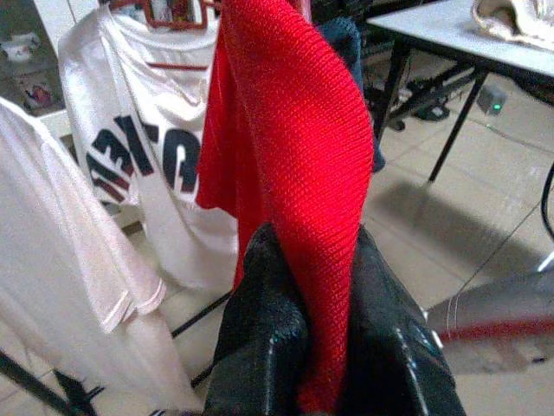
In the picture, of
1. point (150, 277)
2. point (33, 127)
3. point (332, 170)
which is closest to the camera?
point (332, 170)

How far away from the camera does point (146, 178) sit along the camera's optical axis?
58.7 cm

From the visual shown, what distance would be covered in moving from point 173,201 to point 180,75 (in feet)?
0.705

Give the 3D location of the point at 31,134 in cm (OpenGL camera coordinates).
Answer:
(-20.6, 6.2, -29.2)

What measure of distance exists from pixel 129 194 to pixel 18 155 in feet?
1.040

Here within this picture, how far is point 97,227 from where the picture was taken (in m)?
0.353

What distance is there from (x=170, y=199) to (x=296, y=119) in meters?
0.581

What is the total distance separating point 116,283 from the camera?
40.8 centimetres

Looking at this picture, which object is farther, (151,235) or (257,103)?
(151,235)

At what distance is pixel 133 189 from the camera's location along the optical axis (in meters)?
0.617

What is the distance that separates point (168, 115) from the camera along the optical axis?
510 mm

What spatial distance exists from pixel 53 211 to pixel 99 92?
232 millimetres

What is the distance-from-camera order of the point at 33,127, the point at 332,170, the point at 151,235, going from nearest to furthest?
the point at 332,170 → the point at 33,127 → the point at 151,235

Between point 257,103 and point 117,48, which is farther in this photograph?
point 117,48

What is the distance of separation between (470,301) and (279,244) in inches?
15.36

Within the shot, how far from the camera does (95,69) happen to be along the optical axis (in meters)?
0.480

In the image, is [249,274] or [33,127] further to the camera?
[33,127]

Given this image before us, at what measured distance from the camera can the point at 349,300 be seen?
0.060 m

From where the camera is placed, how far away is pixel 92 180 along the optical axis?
0.584 m

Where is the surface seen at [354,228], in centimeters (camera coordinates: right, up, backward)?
(1.3, -0.3, -6.1)

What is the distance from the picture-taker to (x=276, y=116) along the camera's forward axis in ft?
0.208

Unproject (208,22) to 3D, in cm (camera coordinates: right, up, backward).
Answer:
(-9.0, 23.9, -44.7)

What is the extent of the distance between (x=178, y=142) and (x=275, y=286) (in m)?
0.506
